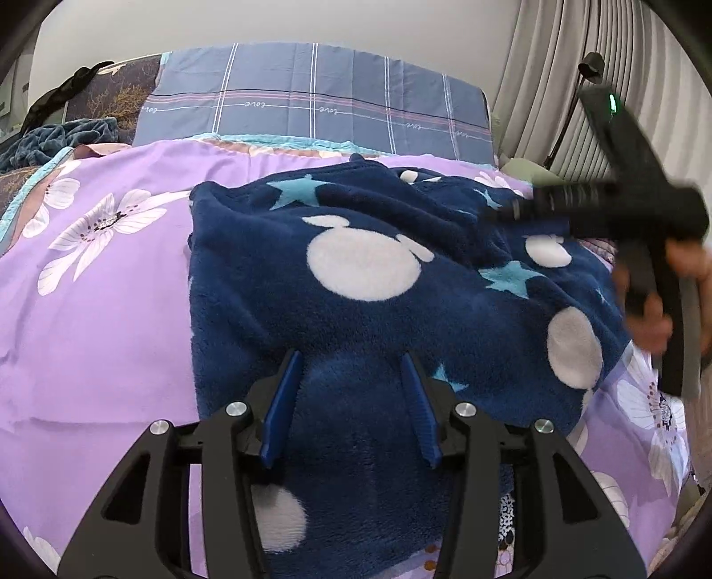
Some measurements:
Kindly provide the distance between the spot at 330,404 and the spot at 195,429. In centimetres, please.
5.1 cm
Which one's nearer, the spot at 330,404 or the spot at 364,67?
The spot at 330,404
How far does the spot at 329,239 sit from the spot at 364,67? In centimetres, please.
107.9 cm
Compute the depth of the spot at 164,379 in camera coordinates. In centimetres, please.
11.6 cm
